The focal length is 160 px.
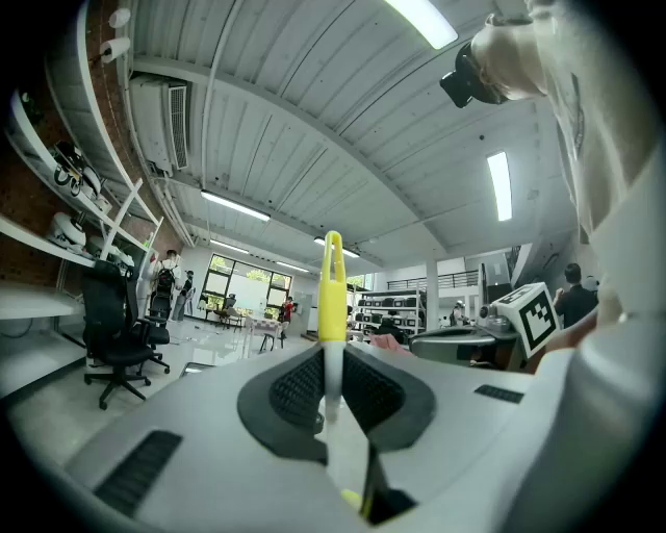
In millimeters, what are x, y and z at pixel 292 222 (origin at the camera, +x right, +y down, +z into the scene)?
(-805, -900, 3168)

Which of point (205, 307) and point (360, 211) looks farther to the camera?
point (205, 307)

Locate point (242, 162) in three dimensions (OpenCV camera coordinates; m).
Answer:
(-1.289, -1.495, 1.876)

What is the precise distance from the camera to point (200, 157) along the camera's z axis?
1.704 meters

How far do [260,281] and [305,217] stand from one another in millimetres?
3872

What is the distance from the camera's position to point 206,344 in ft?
8.704

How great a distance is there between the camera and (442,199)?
79.63 inches

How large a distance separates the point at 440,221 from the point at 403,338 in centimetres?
259.6

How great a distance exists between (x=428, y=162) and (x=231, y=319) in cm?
650.2

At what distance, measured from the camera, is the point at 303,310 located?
618.6 cm

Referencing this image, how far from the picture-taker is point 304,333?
6.033 m

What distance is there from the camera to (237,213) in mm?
3187

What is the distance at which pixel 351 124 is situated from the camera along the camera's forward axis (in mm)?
1309

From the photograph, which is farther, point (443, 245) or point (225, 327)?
point (225, 327)

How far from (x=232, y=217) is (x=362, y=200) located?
3.030 meters

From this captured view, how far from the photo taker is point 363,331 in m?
4.181

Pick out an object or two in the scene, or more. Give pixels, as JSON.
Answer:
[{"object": "slim yellow plastic handle", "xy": [331, 293]}]

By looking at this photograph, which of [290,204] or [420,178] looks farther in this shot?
[290,204]
